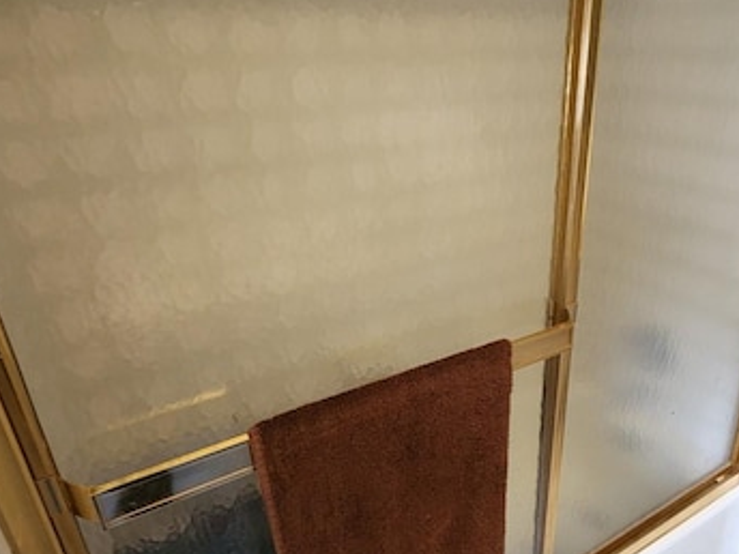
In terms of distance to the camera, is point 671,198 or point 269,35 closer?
point 269,35

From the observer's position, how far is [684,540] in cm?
129

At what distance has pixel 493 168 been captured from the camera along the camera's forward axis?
2.61 feet

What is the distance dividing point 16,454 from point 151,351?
152 mm

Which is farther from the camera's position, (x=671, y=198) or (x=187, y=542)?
(x=671, y=198)

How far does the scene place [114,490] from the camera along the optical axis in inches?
26.0

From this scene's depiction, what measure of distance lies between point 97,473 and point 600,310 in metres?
0.78

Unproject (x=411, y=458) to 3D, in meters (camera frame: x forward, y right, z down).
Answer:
(0.75, 0.06, 0.24)

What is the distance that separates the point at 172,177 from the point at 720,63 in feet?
2.89

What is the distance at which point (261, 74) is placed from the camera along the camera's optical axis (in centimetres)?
63

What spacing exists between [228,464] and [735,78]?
102cm

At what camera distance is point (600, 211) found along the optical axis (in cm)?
90

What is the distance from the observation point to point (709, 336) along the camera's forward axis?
1.19m

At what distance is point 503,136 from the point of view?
787mm

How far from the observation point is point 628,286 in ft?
3.27

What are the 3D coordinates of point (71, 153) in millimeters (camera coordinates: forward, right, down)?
(582, -266, -112)

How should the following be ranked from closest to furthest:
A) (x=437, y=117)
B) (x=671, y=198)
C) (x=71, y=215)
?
1. (x=71, y=215)
2. (x=437, y=117)
3. (x=671, y=198)

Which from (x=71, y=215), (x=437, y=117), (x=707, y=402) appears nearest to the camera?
(x=71, y=215)

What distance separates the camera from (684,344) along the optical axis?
1152 millimetres

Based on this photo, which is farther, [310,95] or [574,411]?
[574,411]

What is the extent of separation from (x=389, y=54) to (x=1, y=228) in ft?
1.39

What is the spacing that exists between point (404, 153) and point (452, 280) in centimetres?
20

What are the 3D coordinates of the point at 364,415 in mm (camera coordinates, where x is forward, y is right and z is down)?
(704, -1, 168)
